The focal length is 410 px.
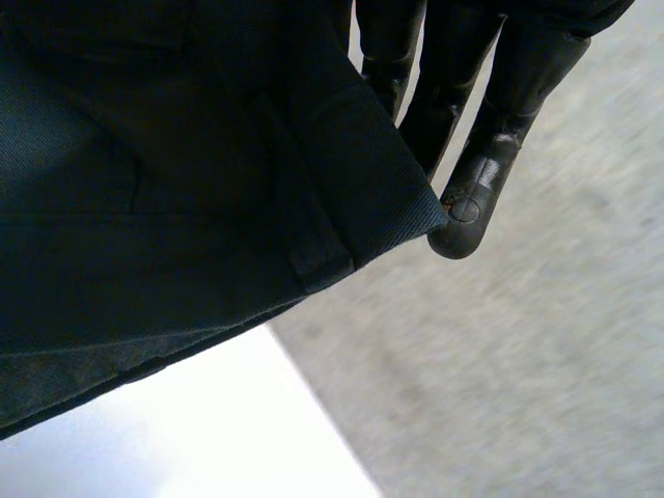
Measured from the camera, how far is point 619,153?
0.584 m

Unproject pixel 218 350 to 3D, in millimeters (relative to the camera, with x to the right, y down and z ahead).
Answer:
(-166, 158, 617)

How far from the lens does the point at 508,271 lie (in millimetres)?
638

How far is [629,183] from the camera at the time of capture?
581 millimetres

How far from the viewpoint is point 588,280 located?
600 mm

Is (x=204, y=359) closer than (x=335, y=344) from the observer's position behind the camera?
Yes

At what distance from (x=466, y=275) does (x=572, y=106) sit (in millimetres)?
297

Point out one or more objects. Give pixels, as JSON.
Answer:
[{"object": "shorts", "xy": [157, 206]}]

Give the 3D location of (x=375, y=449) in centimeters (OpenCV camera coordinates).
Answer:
(8.2, 35.9, 71.6)

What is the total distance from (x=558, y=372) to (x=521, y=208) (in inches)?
10.15

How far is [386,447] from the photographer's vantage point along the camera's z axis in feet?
2.324

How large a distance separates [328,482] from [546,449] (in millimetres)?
340

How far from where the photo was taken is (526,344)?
2.073 ft

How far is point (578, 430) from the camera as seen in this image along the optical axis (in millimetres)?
611

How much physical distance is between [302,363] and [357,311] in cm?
14.7

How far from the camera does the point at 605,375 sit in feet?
1.957

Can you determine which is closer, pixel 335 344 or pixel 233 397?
pixel 233 397
